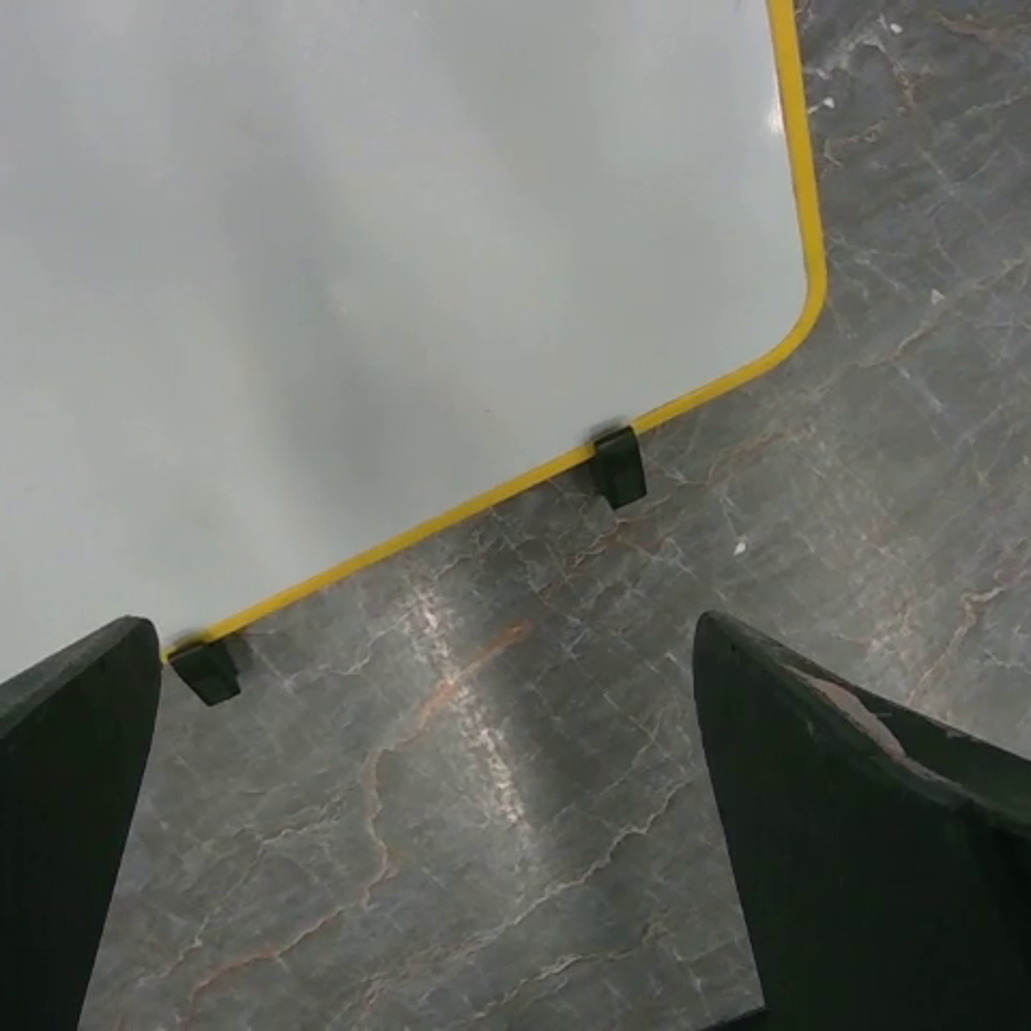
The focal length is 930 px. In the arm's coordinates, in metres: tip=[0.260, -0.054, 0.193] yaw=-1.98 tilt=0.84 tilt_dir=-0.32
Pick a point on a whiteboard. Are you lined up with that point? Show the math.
Whiteboard: pixel (54, 310)
Going straight down, the gripper lands at: (477, 544)
Error right in the picture ≈ -0.098 m
Error up in the picture ≈ 0.067 m
Picture right, in the arm's axes = (cos(yaw), sin(yaw)) = (cos(-1.98), sin(-1.98)) = (-0.398, -0.917)
Picture up, in the arm's axes = (-sin(yaw), cos(yaw)) = (0.917, -0.398)
Move = error right * picture right + error up * picture up = -0.098 * (-0.398, -0.917) + 0.067 * (0.917, -0.398) = (0.100, 0.063) m
Goal = tip + move = (0.260, -0.054) + (0.100, 0.063) = (0.360, 0.009) m
Distance to move = sqrt(0.100^2 + 0.063^2) = 0.118 m
Lined up (within 0.02 m)? 0.118 >= 0.02, so no
